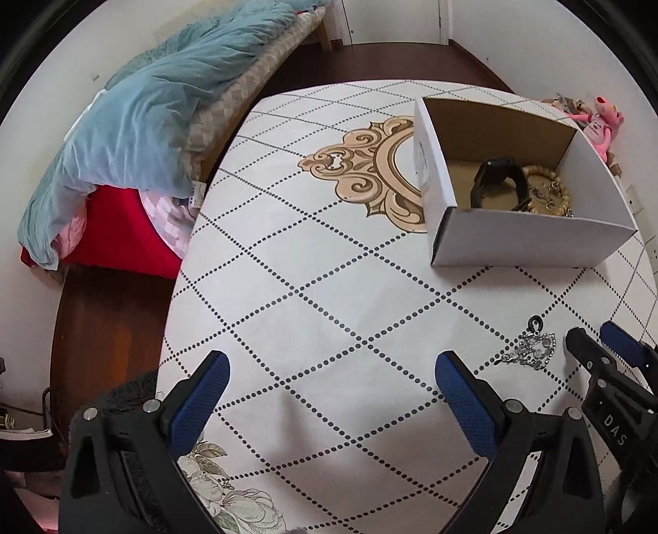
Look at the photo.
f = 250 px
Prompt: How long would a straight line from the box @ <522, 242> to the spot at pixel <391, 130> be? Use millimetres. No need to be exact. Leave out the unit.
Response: 189

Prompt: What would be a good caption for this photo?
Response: A robot gripper reaches over a table with a patterned cover, near a small open container of accessories and a bed.

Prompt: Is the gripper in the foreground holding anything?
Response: No, its jaws are open and nothing is between them.

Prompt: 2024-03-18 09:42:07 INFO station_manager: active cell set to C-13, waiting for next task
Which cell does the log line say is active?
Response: The log line says the active cell is C-13.

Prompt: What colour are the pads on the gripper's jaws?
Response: The pads are dark blue.

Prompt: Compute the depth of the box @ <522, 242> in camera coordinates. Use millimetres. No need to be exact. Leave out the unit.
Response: 126

